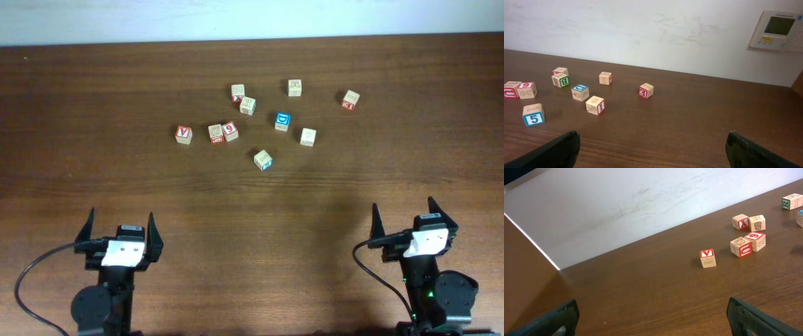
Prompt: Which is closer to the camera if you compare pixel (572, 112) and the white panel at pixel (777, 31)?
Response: Pixel (572, 112).

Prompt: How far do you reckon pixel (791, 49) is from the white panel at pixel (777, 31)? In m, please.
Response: 0.097 m.

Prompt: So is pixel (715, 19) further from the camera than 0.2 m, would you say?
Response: Yep.

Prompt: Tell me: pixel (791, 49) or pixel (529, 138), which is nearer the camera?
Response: Pixel (529, 138).

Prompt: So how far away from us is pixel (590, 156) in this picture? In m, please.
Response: 0.264 m.

